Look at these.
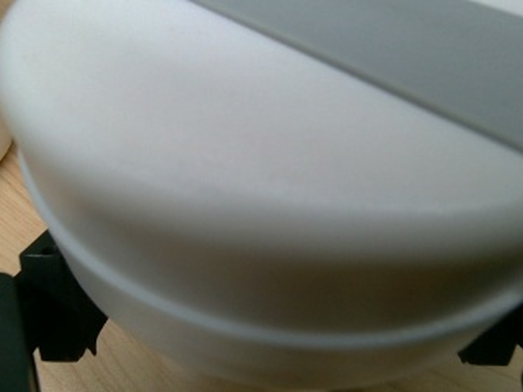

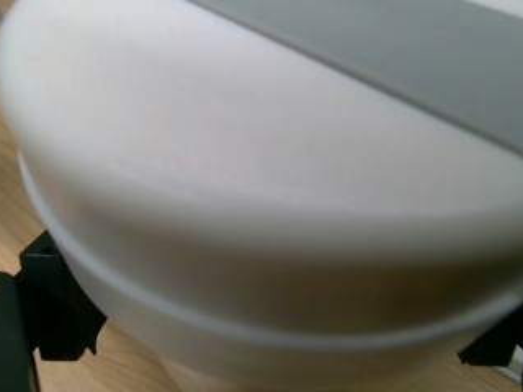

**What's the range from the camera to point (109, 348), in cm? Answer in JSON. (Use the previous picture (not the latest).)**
{"answer_cm": 12.4}

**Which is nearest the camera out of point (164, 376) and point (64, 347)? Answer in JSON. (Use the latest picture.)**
{"answer": "point (64, 347)"}

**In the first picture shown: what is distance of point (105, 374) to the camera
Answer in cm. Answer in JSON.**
{"answer_cm": 11.8}

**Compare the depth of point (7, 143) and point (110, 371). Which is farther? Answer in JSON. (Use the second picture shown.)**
{"answer": "point (7, 143)"}

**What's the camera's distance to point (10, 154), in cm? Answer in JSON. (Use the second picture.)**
{"answer_cm": 22.8}

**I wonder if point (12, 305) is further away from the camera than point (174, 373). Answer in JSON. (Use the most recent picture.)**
{"answer": false}

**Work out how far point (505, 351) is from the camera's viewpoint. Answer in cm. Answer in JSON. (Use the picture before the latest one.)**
{"answer_cm": 8.3}

